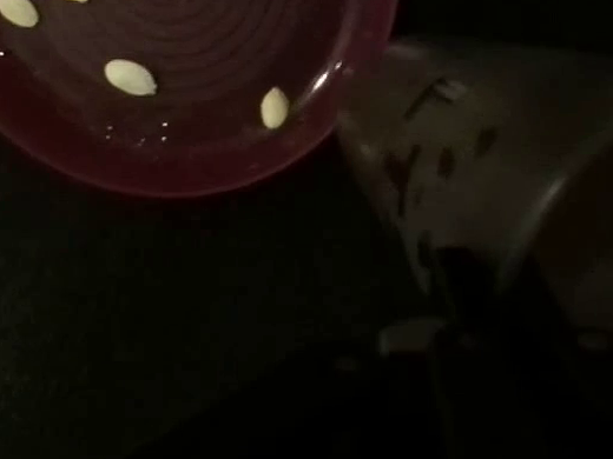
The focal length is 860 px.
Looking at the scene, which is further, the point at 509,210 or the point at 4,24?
the point at 4,24

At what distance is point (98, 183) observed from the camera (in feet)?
1.17

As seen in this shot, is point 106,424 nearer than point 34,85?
No

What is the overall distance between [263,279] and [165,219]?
0.172 feet

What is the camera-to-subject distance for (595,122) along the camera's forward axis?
150 mm

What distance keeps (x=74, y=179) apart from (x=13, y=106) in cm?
3.8

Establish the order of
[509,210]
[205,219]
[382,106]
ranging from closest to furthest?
1. [509,210]
2. [382,106]
3. [205,219]

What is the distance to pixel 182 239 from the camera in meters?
0.39

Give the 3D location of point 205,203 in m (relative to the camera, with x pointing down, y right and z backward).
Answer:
(-0.012, -0.045, -0.387)

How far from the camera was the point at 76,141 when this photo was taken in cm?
35.9

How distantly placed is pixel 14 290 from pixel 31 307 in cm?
1.1

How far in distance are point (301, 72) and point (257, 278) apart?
9.7 cm

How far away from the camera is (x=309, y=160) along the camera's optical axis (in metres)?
0.39

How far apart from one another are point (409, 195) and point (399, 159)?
0.02 m

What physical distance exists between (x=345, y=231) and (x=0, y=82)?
0.16 m

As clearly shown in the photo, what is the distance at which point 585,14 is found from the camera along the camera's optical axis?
0.39m

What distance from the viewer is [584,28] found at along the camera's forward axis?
1.278ft

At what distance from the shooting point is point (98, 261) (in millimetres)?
387

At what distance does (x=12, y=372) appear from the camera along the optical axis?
39.4 cm

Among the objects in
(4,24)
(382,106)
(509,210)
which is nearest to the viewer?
(509,210)

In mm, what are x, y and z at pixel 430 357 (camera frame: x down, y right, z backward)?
(18, 18, -125)

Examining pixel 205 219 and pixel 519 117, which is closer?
pixel 519 117

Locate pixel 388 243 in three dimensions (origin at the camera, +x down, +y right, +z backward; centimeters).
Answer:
(0.6, 3.8, -40.4)
